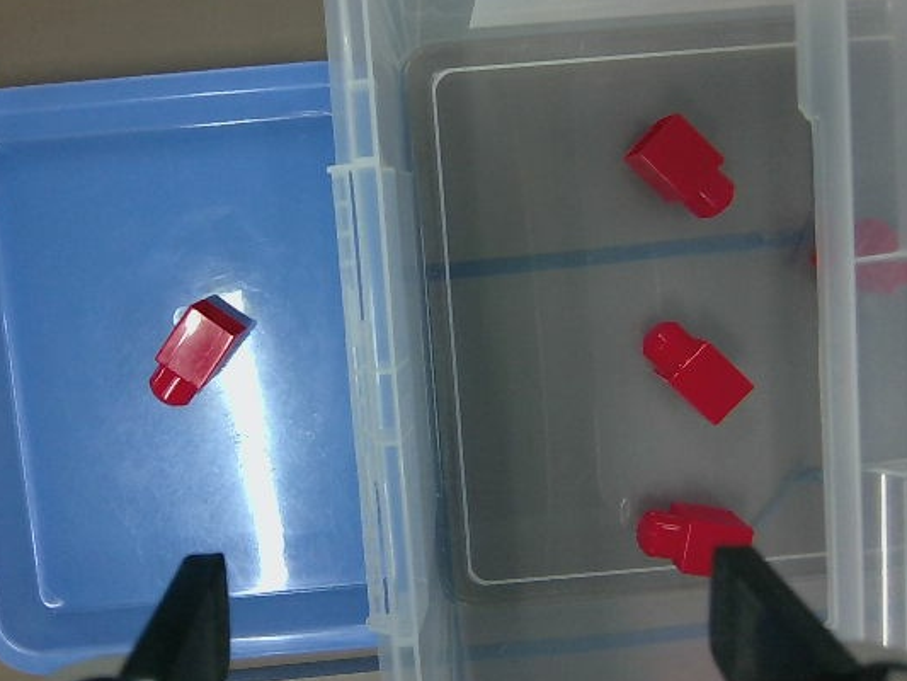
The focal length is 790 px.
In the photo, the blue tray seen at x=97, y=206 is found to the left of the gripper.
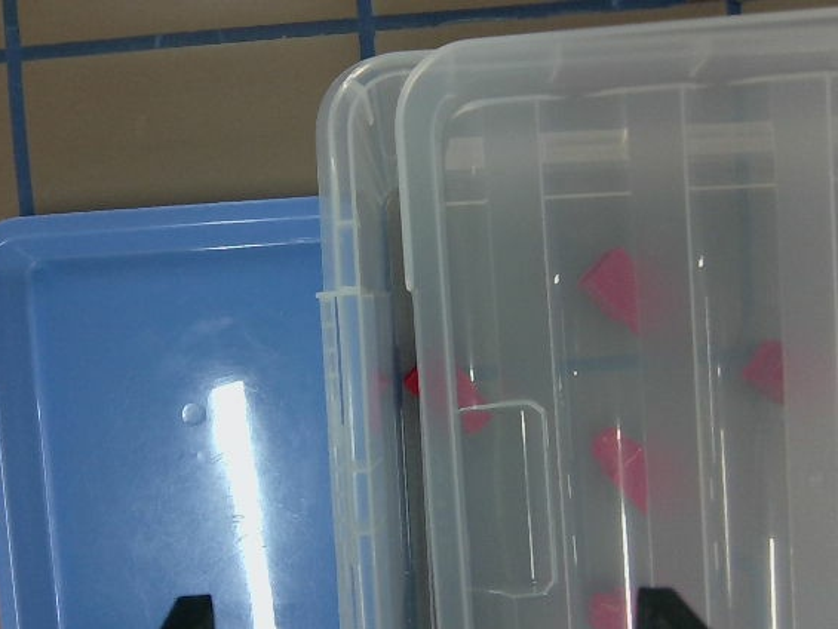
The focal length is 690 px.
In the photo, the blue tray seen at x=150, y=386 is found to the left of the gripper.
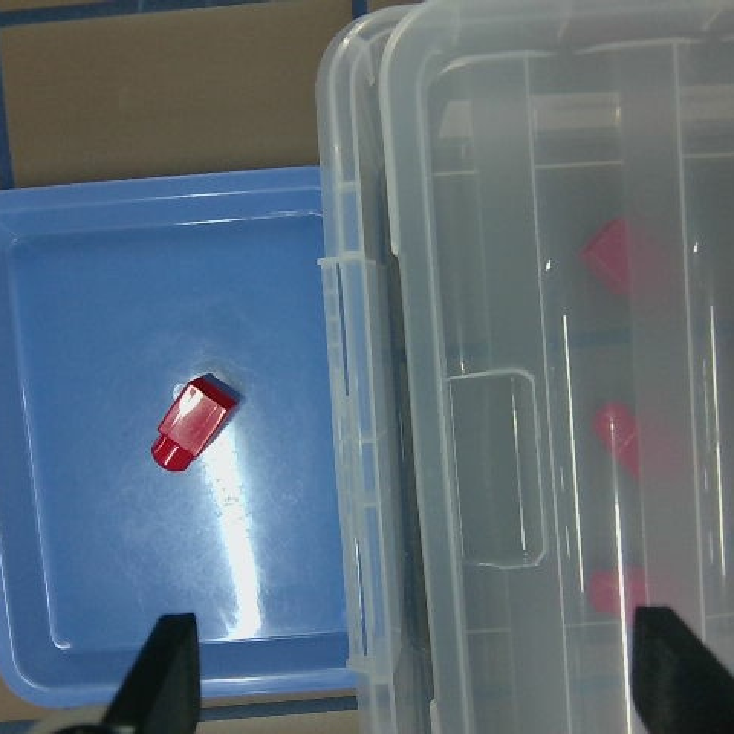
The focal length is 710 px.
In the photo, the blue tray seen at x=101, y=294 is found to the left of the gripper.
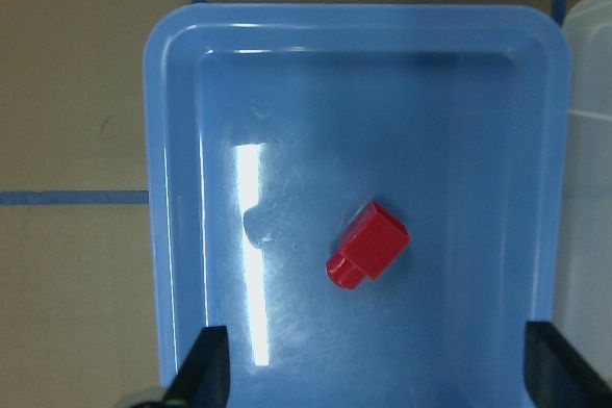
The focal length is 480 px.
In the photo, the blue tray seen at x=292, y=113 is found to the left of the gripper.
